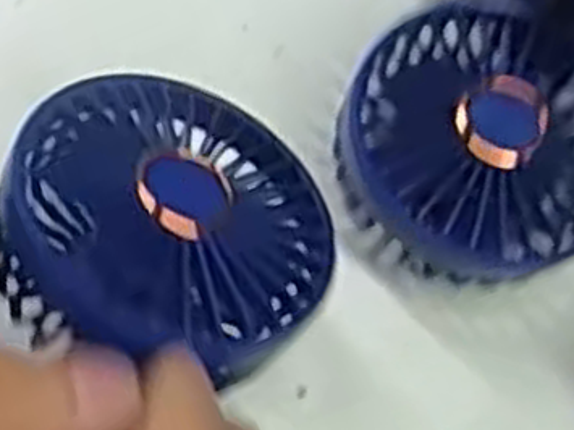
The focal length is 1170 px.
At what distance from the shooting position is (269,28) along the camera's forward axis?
41.6cm

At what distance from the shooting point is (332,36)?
0.418 metres

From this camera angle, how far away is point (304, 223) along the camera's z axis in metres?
0.308

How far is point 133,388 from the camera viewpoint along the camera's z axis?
0.246m

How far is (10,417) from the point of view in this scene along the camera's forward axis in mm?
240

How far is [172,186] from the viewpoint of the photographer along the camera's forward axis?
292 millimetres

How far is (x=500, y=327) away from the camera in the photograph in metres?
0.399

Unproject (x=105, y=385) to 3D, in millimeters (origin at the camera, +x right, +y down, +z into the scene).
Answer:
(-38, 36, 245)

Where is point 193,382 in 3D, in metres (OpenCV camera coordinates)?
(-0.021, 0.037, 0.258)

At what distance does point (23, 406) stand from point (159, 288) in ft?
0.155

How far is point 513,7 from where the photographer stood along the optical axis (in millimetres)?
388

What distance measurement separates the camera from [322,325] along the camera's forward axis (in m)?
0.384

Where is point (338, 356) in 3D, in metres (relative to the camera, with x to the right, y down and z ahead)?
(0.016, 0.045, 0.383)

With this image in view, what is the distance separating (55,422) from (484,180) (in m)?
0.180

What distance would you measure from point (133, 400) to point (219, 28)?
7.85 inches

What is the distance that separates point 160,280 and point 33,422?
51mm
